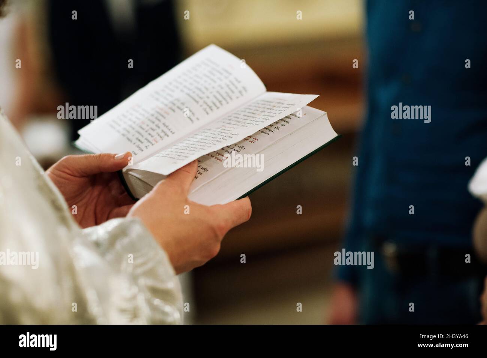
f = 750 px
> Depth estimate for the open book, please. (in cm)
approx. 65.3 cm
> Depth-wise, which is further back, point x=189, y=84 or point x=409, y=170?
point x=409, y=170
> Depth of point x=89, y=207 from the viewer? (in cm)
approx. 69.2 cm
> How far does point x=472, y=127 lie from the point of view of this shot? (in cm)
approx. 84.7 cm
